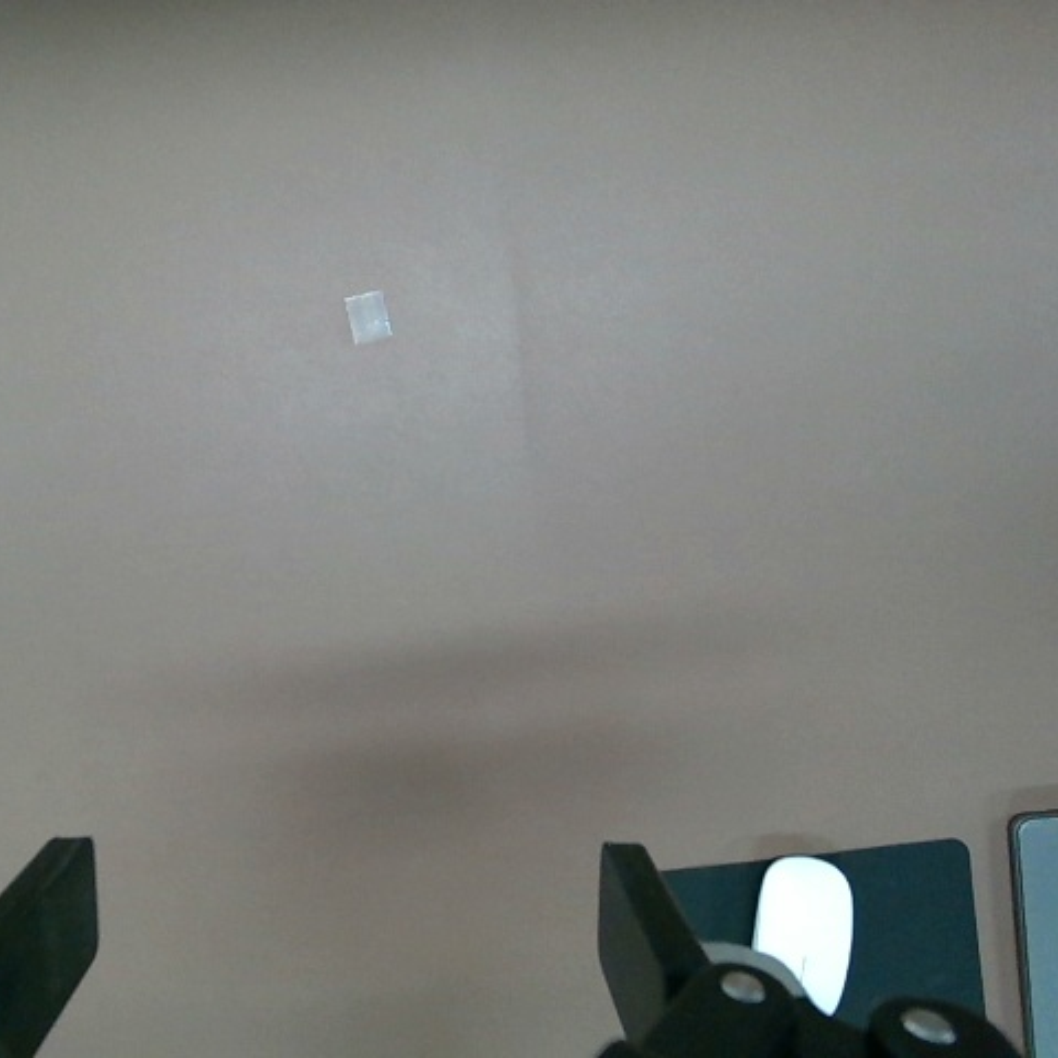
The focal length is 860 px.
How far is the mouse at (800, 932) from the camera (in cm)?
52.1
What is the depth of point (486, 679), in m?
0.549
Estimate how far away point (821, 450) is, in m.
0.522
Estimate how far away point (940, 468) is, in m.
0.518
